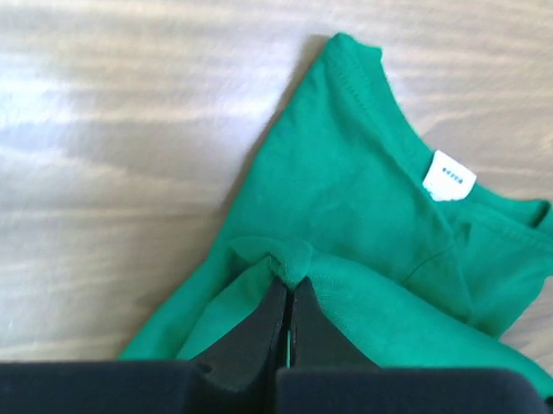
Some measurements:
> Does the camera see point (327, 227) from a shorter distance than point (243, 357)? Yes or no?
no
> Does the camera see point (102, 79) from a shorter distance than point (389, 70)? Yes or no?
yes
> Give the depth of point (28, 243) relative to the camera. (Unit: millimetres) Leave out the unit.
182
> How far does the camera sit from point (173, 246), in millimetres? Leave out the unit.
201
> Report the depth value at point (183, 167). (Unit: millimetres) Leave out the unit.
195
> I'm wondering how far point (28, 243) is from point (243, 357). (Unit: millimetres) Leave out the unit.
139
